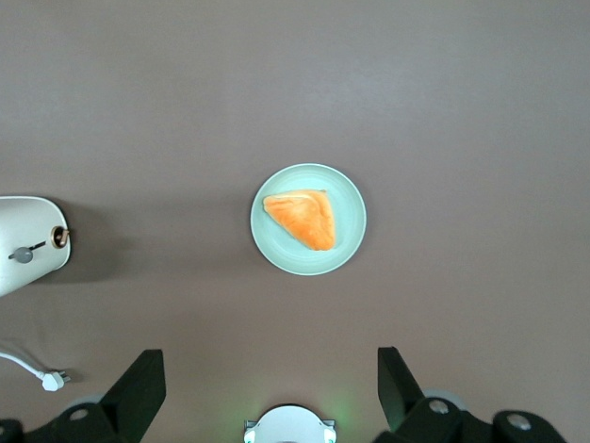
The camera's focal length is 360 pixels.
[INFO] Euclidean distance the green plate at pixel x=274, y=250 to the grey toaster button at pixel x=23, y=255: 377 millimeters
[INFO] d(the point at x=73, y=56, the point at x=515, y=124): 748 millimeters
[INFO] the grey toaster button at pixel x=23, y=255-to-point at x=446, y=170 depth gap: 117 millimeters
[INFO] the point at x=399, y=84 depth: 601 millimeters
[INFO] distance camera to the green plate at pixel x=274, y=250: 652 millimeters
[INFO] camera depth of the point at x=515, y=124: 615 millimeters
